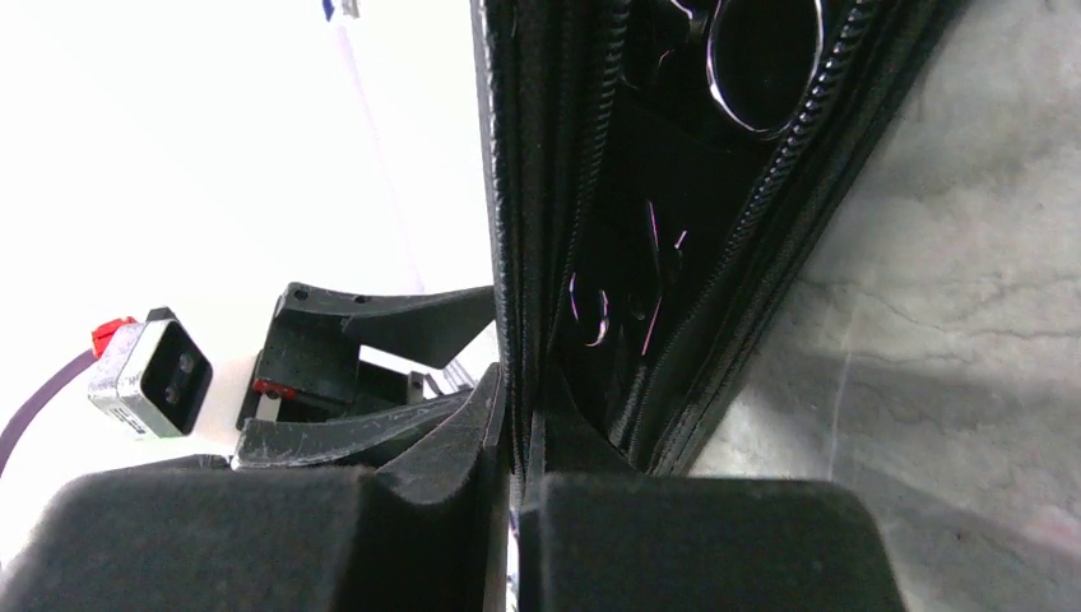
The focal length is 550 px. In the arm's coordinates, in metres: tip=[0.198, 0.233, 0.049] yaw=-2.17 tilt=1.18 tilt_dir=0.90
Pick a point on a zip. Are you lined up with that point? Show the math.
Zip: pixel (835, 64)
Going straight down, the gripper lands at: (659, 329)
Offset right in the image ~ 0.031 m
Offset up in the image ~ 0.089 m
Image right, in the arm's axes = (cos(yaw), sin(yaw)) = (cos(-2.17), sin(-2.17)) = (-0.564, -0.826)
Image up, in the arm's axes = (-sin(yaw), cos(yaw)) = (0.826, -0.564)
Move = offset right * image right + offset up * image up = 0.031 * (-0.564, -0.826) + 0.089 * (0.826, -0.564) = (0.056, -0.076) m
Target = tip + move = (0.198, 0.233) + (0.056, -0.076) = (0.254, 0.157) m
Length of the move = sqrt(0.056**2 + (-0.076)**2) = 0.094 m
Lined up (within 0.02 m)? 0.094 >= 0.02, so no
